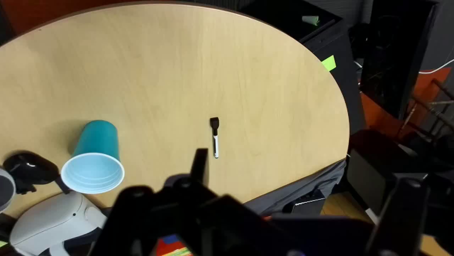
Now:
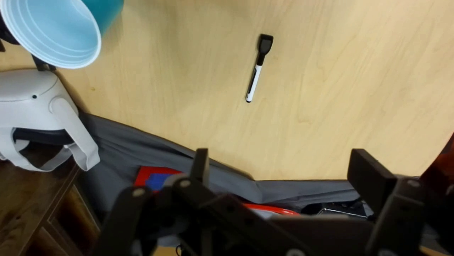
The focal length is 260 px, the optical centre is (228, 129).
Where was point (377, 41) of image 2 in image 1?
[279, 98]
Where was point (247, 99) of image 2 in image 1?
[215, 156]
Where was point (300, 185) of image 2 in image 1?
[273, 195]
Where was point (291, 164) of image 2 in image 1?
[261, 183]
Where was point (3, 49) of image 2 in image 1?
[35, 190]
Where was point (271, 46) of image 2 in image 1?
[218, 123]
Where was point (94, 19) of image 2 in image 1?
[119, 161]
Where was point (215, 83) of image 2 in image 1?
[191, 154]
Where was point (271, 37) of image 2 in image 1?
[216, 118]
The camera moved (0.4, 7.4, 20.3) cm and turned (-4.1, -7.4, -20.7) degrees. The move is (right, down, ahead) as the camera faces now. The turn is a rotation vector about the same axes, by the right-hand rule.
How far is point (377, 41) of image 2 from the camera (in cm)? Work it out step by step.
Same point in image 1: (279, 98)
Lens distortion: small
With the camera's turn undone = (279, 98) rotated by (4.1, 7.4, 20.7) degrees = (326, 105)
Disparity in y = 105 - 41 = 64 px
Pixels from centre = 105 - 129 = -24 px
Depth = (focal length * move down - pixels from centre * move ahead) / disparity = (260 * 7.4 - (-24) * 20.3) / 64 = (1924 - (-487.2)) / 64 = 2411.2 / 64 = 37.7 cm
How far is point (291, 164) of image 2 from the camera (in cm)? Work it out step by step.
Same point in image 1: (261, 183)
Lens distortion: small
With the camera's turn undone = (261, 183) rotated by (4.1, 7.4, 20.7) degrees = (276, 179)
Disparity in x = 276 - 291 = -15 px
Pixels from centre = 276 - 228 = 48 px
Depth = (focal length * move right - pixels from centre * move ahead) / disparity = (260 * 0.4 - 48 * 20.3) / (-15) = (104 - 974.4) / (-15) = -870.4 / (-15) = 58.0 cm
